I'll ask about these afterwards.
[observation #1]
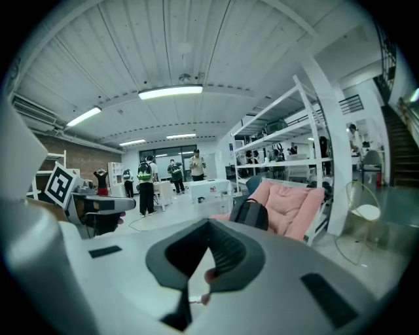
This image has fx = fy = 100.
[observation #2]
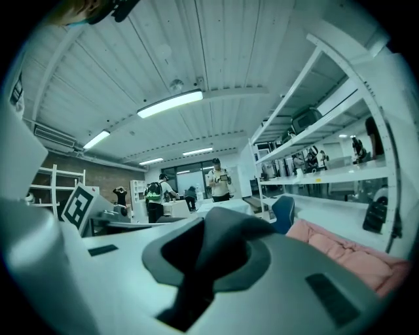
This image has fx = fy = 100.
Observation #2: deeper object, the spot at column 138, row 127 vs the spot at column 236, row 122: The spot at column 236, row 122
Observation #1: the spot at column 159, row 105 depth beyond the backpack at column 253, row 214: 5.6 ft
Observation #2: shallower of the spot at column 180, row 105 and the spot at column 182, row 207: The spot at column 180, row 105
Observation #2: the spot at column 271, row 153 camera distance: 4.3 ft
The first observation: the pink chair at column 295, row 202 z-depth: 1.8 ft
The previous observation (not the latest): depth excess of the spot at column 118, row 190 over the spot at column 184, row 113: 2.2 ft
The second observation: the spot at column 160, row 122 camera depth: 7.5 ft
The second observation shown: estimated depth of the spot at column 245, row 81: 4.9 ft
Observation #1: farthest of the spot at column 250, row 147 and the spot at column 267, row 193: The spot at column 250, row 147
